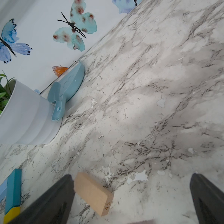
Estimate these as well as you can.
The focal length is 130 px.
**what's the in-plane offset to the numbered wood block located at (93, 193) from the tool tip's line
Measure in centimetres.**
5.4 cm left; 9.6 cm down

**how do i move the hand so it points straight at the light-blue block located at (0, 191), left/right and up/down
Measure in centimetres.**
33.1 cm left; 22.6 cm down

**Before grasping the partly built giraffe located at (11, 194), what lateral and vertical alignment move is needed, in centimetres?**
27.7 cm left; 20.3 cm down

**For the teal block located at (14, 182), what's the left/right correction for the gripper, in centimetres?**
28.3 cm left

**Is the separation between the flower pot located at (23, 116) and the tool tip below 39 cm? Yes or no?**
yes

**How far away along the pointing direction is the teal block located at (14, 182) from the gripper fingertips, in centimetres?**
13.6 cm

